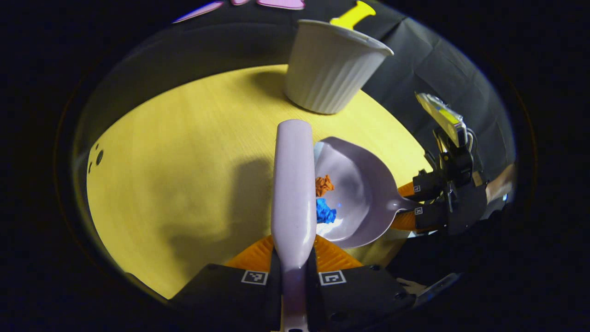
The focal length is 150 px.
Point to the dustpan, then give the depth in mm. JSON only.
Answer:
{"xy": [355, 193], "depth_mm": 249}

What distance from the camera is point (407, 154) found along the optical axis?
1.137ft

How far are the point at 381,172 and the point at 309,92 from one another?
23.7 centimetres

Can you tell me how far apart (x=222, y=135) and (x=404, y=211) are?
0.364 meters

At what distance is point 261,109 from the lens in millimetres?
313

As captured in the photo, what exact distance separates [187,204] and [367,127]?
463 mm

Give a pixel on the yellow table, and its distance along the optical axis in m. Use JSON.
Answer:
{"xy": [184, 175], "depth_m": 0.196}

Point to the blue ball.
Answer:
[325, 212]

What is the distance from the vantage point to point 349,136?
1.086 feet

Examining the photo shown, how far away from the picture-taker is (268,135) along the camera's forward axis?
0.280 m

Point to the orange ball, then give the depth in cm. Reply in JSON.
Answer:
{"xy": [323, 184], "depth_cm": 23.3}

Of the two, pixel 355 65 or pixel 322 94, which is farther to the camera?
pixel 322 94

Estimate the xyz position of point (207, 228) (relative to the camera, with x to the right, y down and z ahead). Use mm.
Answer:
(-128, 99, 172)

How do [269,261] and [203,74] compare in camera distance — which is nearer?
[269,261]

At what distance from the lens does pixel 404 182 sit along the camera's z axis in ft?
0.950

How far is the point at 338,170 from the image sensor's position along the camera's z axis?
258 mm

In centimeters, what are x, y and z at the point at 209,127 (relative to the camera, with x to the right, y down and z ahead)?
(-17.2, -9.4, 25.3)

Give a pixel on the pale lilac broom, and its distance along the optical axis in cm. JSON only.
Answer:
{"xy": [293, 193], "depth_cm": 11.1}

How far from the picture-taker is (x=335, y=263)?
8.1 centimetres

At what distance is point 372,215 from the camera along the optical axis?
0.225m

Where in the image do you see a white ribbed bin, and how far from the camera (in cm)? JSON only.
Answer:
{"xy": [329, 69], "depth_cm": 20.5}

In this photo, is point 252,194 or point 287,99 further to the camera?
point 287,99

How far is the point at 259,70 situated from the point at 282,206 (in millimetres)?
548
